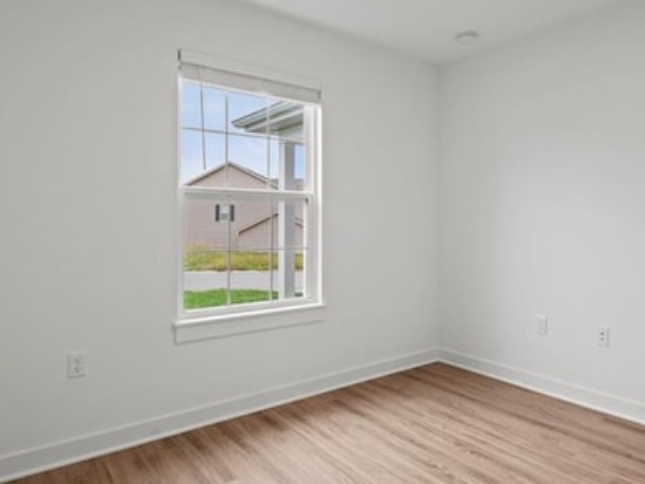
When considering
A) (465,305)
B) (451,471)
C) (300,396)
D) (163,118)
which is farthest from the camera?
(465,305)

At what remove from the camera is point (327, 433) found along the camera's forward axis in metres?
2.80

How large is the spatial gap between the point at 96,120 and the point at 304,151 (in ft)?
4.45

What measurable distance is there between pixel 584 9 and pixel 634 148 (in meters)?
0.93

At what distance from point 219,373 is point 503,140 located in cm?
256

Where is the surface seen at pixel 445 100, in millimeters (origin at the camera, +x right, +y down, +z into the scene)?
(1039, -1196, 4024)

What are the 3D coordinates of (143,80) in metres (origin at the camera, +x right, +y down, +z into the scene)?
(-0.96, -0.88, 2.68)

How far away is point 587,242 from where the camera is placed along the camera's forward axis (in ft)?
10.1

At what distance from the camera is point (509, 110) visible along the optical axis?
11.5ft

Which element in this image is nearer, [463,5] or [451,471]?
[451,471]

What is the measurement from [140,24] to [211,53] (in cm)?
41

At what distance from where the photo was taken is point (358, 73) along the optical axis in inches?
141

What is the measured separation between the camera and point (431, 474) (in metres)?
2.32

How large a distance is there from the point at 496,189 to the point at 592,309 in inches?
42.7

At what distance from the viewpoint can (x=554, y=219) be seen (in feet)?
10.7

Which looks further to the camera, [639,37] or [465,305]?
[465,305]

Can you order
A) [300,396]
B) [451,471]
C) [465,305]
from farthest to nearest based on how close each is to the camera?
[465,305], [300,396], [451,471]

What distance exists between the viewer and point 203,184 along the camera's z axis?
2.98 metres

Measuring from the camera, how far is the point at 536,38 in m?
3.30

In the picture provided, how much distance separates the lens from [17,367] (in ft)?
7.84

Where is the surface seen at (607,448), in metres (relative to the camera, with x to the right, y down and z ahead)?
(1.49, 1.07, 2.52)

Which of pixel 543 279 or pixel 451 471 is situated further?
pixel 543 279

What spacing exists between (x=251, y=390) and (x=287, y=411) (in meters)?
0.26
